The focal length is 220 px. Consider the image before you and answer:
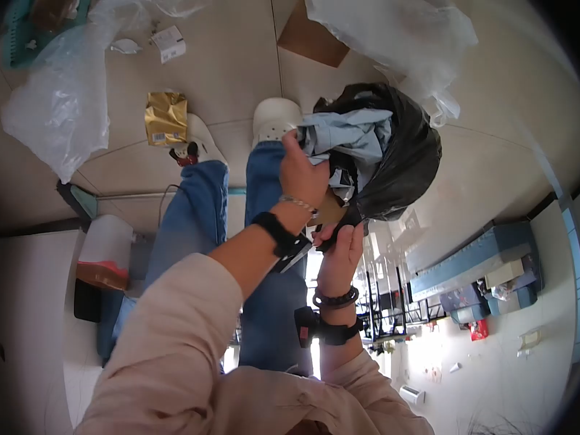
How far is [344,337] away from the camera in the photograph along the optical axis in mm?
288

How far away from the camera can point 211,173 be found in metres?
0.505

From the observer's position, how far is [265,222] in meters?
0.279

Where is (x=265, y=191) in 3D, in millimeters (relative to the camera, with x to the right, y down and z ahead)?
(-58, -62, 530)

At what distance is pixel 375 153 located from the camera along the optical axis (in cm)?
32.1

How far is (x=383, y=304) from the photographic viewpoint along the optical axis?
11.297ft

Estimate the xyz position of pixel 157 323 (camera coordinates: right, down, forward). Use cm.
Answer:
(-10.8, 8.8, 14.5)

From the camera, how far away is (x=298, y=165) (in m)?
0.300

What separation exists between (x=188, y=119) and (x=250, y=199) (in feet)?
0.800

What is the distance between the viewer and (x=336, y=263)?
0.292 meters

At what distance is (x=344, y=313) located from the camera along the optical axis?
28.7 cm

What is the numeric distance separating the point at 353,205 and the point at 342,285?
0.362 ft

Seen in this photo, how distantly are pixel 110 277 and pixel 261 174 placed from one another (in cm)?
80.2

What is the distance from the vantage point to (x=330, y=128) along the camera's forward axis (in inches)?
10.65

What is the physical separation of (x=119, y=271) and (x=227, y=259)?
33.45 inches

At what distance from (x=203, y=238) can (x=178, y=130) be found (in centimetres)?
24.8

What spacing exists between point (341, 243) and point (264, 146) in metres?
0.324

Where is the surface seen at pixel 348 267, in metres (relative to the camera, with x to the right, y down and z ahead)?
(0.080, 0.067, 0.289)
